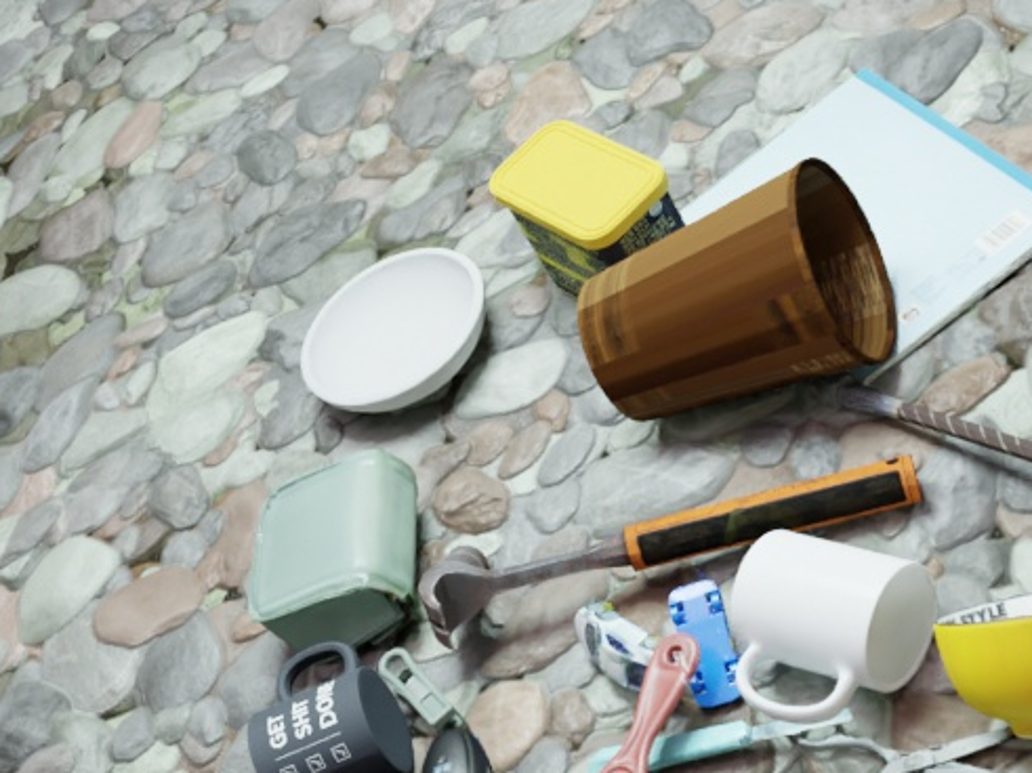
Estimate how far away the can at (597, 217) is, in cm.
133.4
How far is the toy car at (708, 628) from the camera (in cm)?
115.3
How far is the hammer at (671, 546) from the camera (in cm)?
116.5
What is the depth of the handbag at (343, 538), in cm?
128.1
